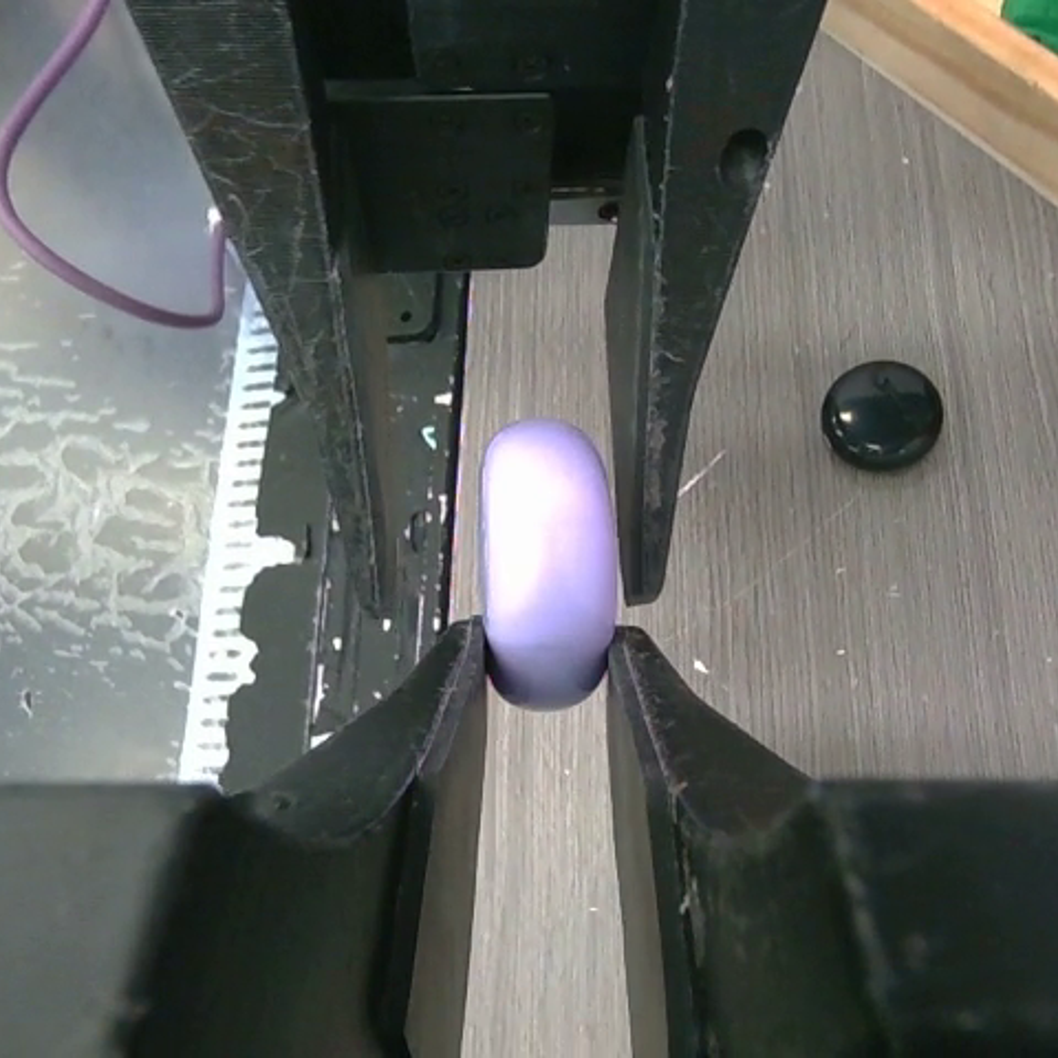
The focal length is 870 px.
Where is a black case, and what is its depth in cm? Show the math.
Position in the image: (882, 417)
Edge pixels: (823, 415), (942, 415)
Apparent size = 942 - 823 = 119 px
True size ≈ 4.7 cm
Distance = focal length × true size / apparent size = 870 × 4.7 / 119 = 34.4 cm
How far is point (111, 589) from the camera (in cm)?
44.6
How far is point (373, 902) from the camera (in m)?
0.06
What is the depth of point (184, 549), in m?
0.44
